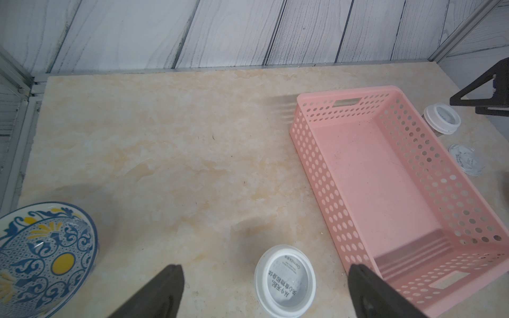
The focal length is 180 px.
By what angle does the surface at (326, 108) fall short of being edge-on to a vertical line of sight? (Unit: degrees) around 8°
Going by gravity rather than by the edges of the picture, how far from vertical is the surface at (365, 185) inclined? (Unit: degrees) around 90°
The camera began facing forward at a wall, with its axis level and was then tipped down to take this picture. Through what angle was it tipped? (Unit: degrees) around 59°
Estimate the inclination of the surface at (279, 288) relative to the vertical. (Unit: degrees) around 82°
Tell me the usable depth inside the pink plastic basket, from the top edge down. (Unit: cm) around 7.5 centimetres
